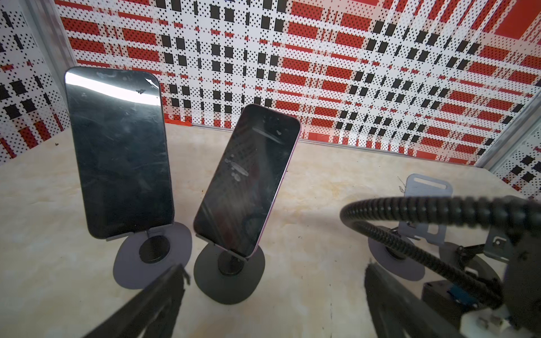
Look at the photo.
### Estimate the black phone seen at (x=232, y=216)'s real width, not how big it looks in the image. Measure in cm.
7.0 centimeters

